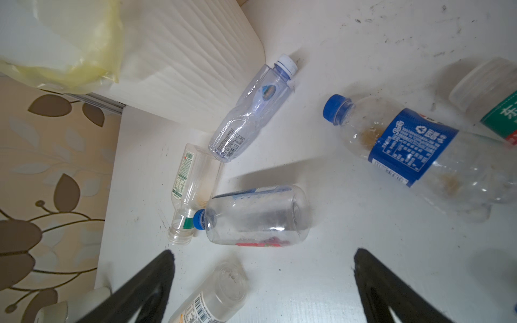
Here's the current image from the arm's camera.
- Does the blue-labelled bottle at column 264, row 95 fall outside a 10 cm radius around the gripper's fingertips? Answer in JSON.
- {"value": true}
- Judging by the camera view, is the white bottle at column 196, row 176 within 16 cm of the gripper's fingertips, straight-line? Answer in JSON.
- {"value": false}
